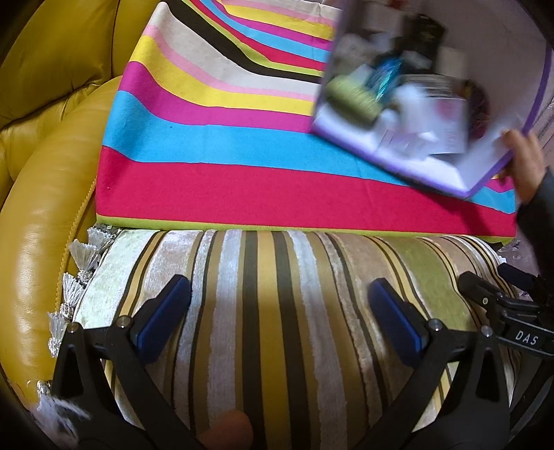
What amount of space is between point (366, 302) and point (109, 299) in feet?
0.505

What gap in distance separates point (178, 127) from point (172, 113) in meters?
0.025

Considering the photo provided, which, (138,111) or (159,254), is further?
(138,111)

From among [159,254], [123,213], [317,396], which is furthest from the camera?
[123,213]

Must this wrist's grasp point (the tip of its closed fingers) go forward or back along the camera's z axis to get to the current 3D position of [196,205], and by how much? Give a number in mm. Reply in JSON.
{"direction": "forward", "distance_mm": 47}

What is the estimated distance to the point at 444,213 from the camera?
234 mm

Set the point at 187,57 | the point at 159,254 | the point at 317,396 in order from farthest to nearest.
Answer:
the point at 187,57
the point at 159,254
the point at 317,396

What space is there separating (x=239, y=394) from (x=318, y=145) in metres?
0.248

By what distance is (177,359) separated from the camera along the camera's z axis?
0.074 meters

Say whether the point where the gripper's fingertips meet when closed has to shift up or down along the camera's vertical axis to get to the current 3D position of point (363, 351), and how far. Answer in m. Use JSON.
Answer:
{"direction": "down", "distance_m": 0.029}

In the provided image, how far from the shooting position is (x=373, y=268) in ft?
0.394

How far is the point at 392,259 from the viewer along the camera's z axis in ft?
0.423

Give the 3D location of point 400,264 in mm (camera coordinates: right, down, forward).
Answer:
(81, 32, 125)

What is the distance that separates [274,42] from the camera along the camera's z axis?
38.5cm

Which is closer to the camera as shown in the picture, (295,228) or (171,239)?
(171,239)

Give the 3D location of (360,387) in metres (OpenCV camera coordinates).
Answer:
(0.035, 0.075, 0.067)

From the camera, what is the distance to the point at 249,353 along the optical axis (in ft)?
0.266

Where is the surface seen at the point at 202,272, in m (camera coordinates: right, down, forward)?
(-0.045, 0.032, 0.115)

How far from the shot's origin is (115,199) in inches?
6.35

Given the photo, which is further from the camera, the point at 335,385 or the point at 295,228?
the point at 295,228

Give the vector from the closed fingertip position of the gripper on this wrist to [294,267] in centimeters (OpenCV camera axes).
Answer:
(0.8, -0.6, -1.1)

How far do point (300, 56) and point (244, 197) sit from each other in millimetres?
428

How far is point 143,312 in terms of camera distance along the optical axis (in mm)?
70

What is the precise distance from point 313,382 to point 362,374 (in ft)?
0.076

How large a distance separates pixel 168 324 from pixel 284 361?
0.177 feet

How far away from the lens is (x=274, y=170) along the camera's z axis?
0.694ft

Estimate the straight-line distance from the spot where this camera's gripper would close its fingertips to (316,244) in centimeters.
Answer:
3.0
